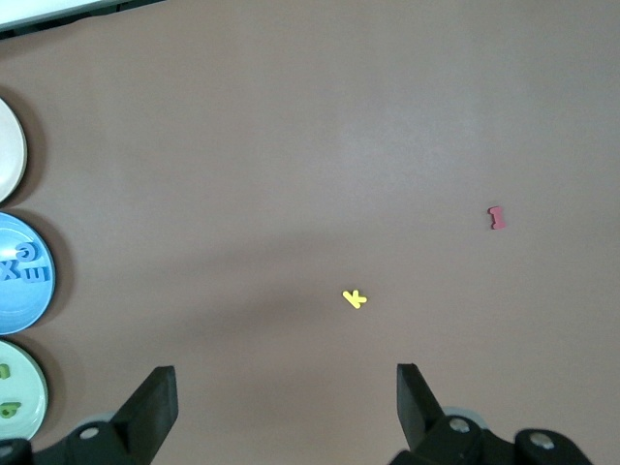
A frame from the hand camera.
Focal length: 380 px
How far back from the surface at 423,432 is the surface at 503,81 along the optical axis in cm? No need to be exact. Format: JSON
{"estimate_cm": 41}

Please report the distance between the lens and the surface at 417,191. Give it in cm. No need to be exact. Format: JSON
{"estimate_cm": 55}

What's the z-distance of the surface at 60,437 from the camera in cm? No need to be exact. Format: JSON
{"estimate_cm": 63}

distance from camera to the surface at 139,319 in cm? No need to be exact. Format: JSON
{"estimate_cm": 60}

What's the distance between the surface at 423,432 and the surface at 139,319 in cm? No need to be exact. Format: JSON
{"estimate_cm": 58}

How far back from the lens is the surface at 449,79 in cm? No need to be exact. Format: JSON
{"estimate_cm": 53}

